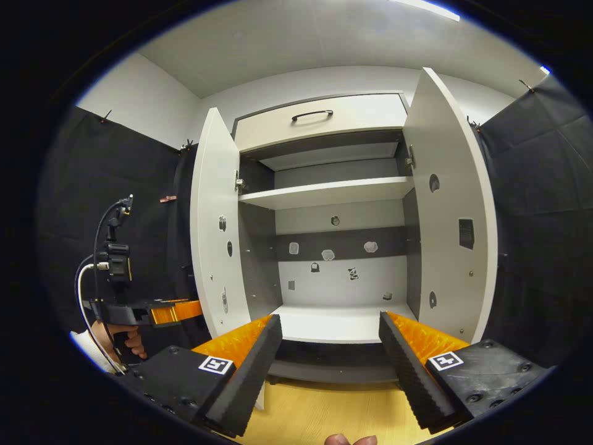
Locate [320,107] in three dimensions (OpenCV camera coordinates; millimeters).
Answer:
(52, -364, 465)

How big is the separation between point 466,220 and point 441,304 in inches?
6.98

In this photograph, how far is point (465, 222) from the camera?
177 mm

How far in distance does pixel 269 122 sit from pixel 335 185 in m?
0.294

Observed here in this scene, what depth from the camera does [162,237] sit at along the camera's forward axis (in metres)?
0.838

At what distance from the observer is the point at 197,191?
0.330 meters

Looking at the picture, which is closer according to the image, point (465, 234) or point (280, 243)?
point (465, 234)

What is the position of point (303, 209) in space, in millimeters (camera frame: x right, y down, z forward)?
(27, -59, 777)

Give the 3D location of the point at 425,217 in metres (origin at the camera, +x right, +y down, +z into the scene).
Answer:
(0.261, -0.012, 0.342)

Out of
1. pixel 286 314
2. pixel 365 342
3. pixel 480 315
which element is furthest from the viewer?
pixel 286 314

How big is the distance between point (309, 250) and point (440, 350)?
70.4 centimetres

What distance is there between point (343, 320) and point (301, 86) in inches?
60.74

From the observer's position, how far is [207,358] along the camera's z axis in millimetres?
69

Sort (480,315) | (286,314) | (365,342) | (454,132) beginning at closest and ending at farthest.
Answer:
(480,315), (454,132), (365,342), (286,314)

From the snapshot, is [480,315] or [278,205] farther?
[278,205]

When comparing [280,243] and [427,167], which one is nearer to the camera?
[427,167]

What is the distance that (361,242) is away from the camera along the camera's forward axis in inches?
27.58

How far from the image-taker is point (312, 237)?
763 millimetres

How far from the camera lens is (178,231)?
2.902 ft

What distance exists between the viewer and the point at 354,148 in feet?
1.863

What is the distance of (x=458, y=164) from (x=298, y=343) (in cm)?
84.2

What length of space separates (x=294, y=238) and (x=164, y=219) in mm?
686

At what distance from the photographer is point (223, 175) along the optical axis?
439 mm
